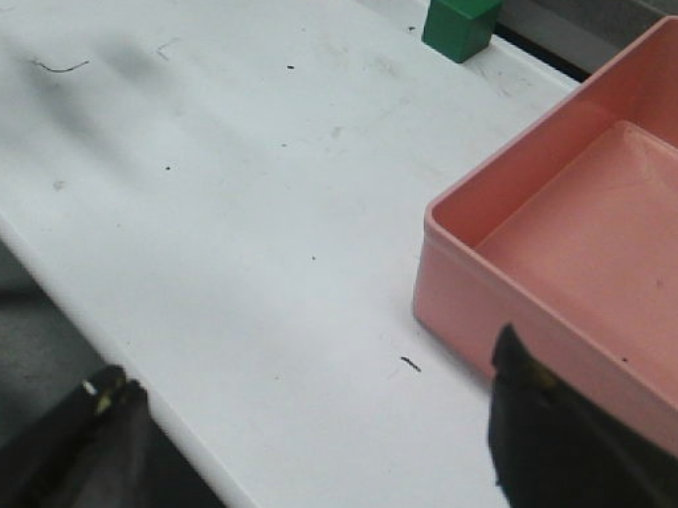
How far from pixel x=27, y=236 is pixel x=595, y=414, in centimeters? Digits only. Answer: 44.5
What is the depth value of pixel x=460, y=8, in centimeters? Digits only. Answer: 58.8
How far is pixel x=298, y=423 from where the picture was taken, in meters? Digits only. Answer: 0.399
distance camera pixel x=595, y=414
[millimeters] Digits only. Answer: 92
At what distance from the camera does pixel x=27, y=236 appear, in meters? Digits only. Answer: 0.454
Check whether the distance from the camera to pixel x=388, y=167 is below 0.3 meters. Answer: No.
